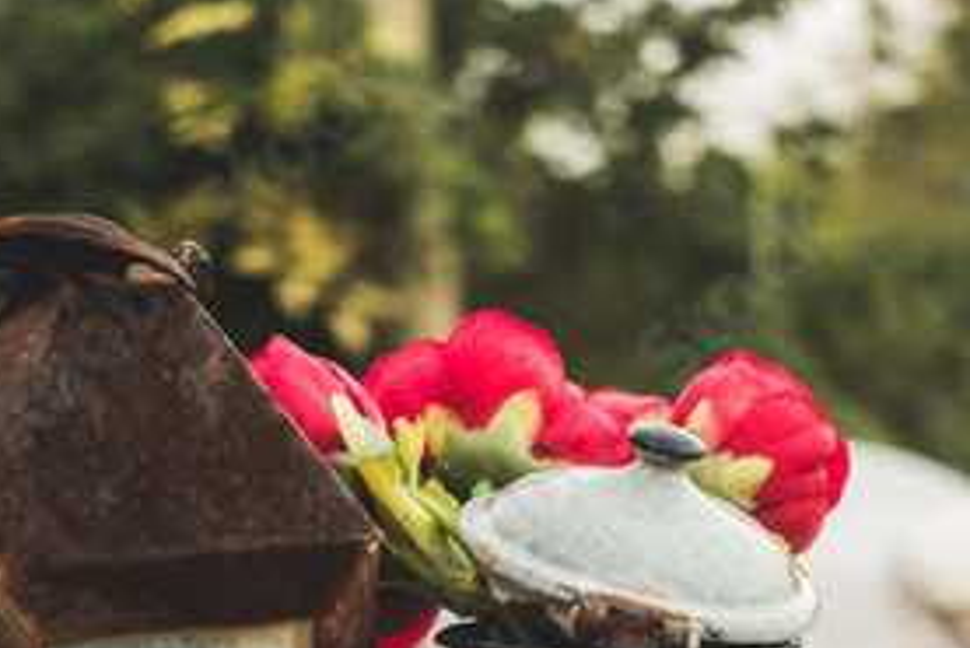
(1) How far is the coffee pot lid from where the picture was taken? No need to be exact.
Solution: About 25 inches.
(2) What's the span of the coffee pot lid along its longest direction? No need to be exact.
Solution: About 4 inches.
